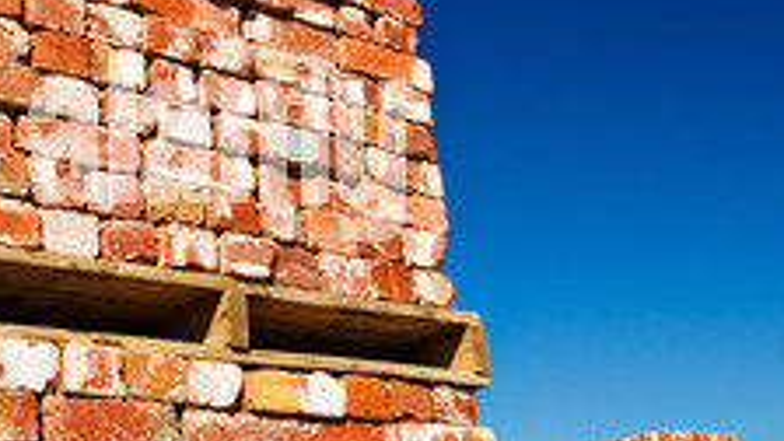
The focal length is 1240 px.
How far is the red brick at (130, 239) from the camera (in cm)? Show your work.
Edge pixels: (100, 242), (158, 242)
Real size ~ 19.1 cm
Size in the image = 158 - 100 = 58 px
Distance from the camera = focal length * real size / size in the image = 1240 * 19.1 / 58 = 408.3 cm
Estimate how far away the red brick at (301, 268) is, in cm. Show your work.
Edge pixels: (273, 279), (323, 279)
Real size ~ 17.8 cm
Size in the image = 323 - 273 = 50 px
Distance from the camera = focal length * real size / size in the image = 1240 * 17.8 / 50 = 441.4 cm
